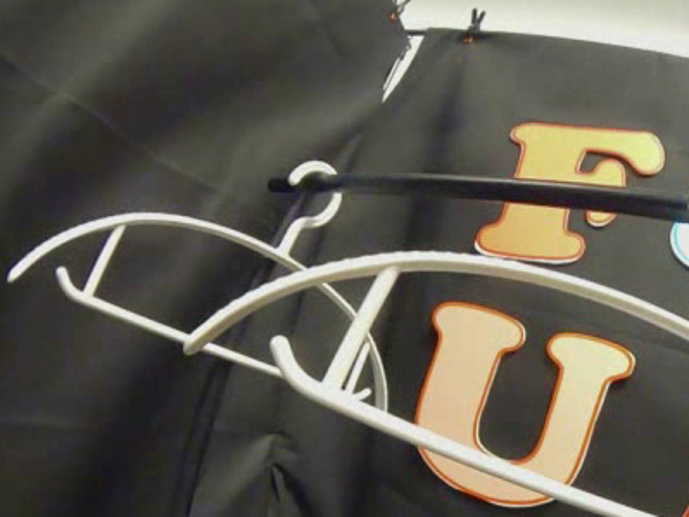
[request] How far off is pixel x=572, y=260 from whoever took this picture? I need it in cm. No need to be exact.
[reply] Depth: 81 centimeters.
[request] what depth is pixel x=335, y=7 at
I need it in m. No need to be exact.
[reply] Around 1.00 meters.
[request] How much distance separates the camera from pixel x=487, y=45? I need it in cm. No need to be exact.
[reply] Depth: 119 centimeters.
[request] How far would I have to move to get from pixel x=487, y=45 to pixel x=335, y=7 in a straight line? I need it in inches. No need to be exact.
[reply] Straight line: 16 inches.
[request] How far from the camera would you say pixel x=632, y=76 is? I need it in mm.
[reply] I'd say 937 millimeters.
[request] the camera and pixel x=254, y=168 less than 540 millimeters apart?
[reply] no
